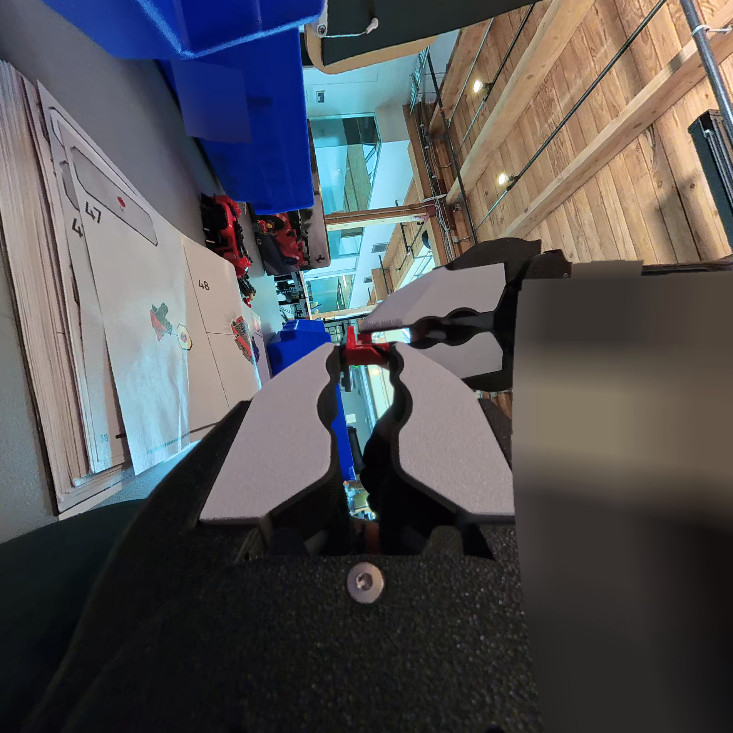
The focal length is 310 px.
Operator: Compared to the point at (463, 520), how much farther from the lens is the open instruction booklet seen at (136, 297) in inches? Reply in plain English.
Robot: The additional distance from the camera to the open instruction booklet seen at (136, 297), beyond the point at (463, 520), is 2.9 inches.
Operator: Does the small red lego assembly seen at (362, 352) appear deeper in the image than the point at (411, 474)? Answer yes or no.
Robot: Yes
Operator: How far does the camera sit from the point at (628, 116) in inches? Reply in plain English.
Robot: Seen from the camera, the point at (628, 116) lies at a depth of 85.2 inches.
